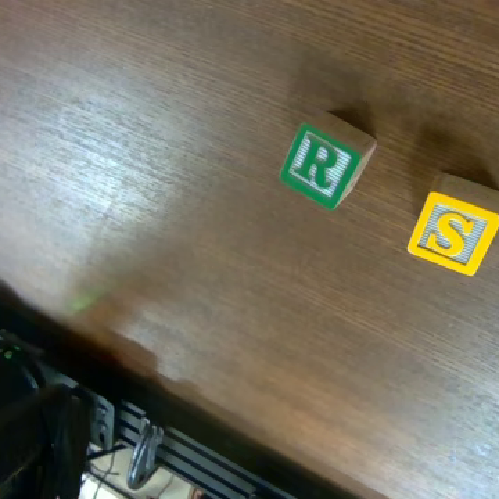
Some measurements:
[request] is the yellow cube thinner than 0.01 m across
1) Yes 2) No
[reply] 2
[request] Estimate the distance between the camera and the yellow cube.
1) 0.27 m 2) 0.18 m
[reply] 2
